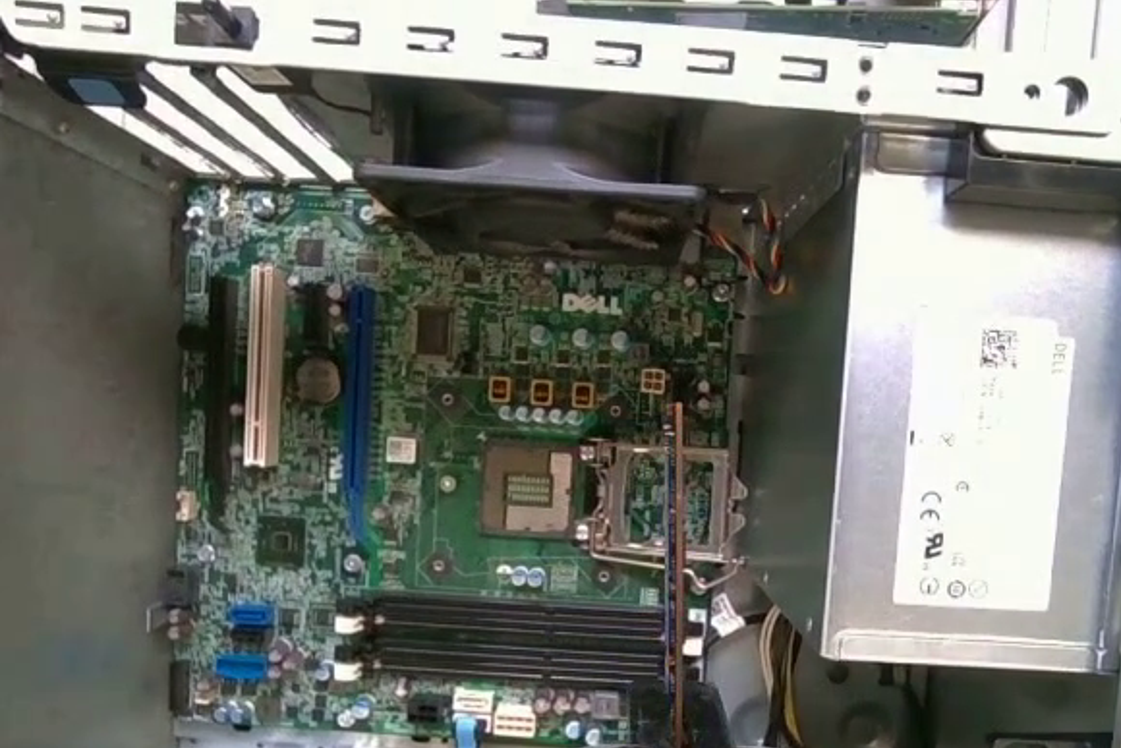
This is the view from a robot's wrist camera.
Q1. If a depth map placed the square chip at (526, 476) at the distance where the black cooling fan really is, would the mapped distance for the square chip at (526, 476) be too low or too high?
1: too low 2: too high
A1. 1

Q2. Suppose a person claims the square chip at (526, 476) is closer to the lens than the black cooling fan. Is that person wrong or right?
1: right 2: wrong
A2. 2

